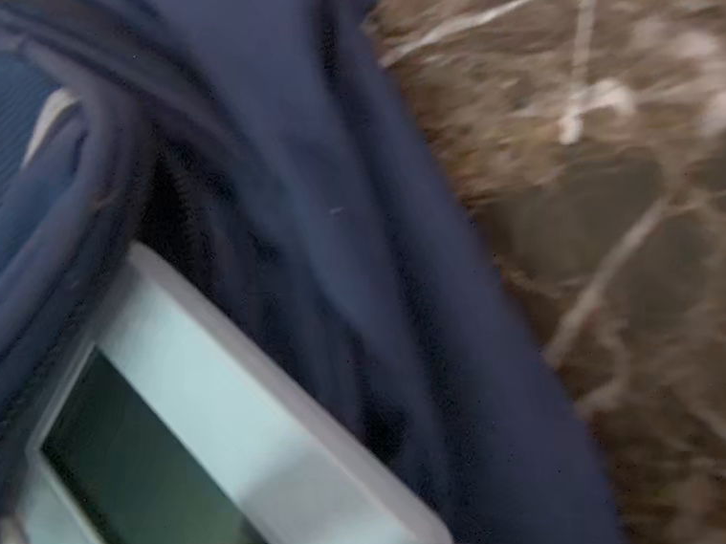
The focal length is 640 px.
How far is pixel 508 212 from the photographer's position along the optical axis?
0.458 ft

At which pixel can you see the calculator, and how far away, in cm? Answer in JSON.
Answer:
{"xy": [216, 489], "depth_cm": 10.5}

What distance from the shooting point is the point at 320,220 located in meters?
0.132

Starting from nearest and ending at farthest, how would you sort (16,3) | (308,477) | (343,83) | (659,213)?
(308,477)
(659,213)
(343,83)
(16,3)

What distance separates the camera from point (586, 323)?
13.0 cm

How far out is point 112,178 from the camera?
0.367 feet

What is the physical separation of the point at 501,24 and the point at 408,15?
2.6 centimetres

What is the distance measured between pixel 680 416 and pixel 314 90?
9.2cm

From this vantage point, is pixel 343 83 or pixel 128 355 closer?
pixel 128 355

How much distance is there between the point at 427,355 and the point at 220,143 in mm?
62

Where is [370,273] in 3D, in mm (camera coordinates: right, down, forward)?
(1, 0, 130)

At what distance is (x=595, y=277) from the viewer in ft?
0.423

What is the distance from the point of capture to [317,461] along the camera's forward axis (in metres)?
0.100

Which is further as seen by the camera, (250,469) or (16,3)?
(16,3)

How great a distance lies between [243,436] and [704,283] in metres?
0.083

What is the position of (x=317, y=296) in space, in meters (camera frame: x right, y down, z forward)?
(-0.010, 0.004, 0.134)

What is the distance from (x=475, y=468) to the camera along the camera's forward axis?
0.127 metres

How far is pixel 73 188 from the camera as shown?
0.360 ft
